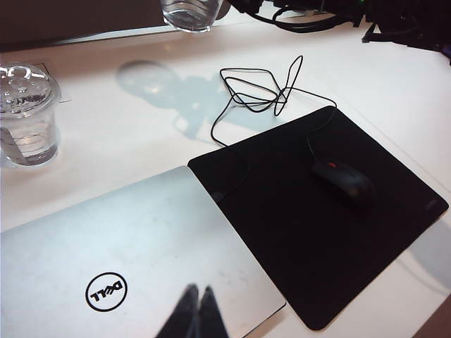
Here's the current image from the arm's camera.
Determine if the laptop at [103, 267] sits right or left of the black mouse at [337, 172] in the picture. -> left
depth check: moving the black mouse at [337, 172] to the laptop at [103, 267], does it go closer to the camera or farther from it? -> closer
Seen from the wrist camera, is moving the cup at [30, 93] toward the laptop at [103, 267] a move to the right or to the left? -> right
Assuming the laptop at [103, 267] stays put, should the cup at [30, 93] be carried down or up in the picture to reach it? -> down
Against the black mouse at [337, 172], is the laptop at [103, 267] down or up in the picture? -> down
